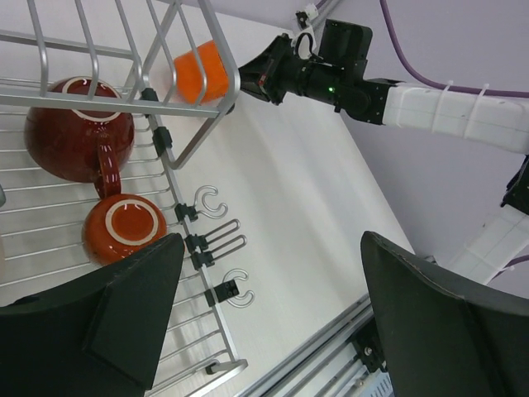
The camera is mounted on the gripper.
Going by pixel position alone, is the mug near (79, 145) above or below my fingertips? Above.
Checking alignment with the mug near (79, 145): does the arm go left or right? Left.
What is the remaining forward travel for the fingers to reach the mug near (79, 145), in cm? Roughly 16.7 cm.
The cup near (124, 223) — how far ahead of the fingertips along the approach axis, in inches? Roughly 4.0 in.
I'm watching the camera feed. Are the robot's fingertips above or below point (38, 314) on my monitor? Above.
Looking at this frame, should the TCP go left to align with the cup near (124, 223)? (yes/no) Yes.
